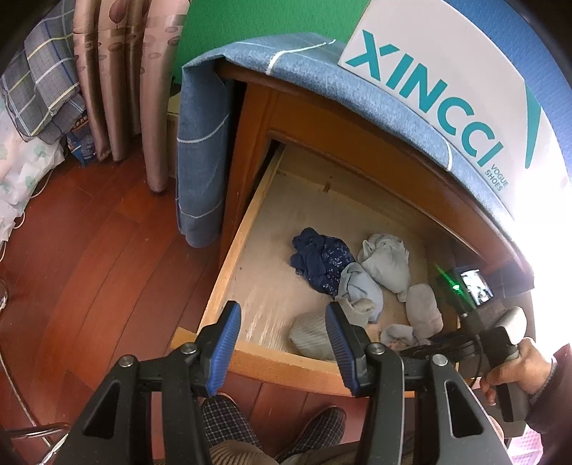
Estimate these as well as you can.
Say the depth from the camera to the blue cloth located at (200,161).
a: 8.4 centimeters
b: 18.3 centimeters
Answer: b: 18.3 centimeters
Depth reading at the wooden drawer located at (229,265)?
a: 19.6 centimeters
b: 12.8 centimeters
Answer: a: 19.6 centimeters
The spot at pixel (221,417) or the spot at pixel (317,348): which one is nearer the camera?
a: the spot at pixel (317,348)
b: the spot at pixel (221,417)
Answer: a: the spot at pixel (317,348)
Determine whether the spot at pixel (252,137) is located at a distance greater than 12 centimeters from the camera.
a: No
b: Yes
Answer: b: Yes
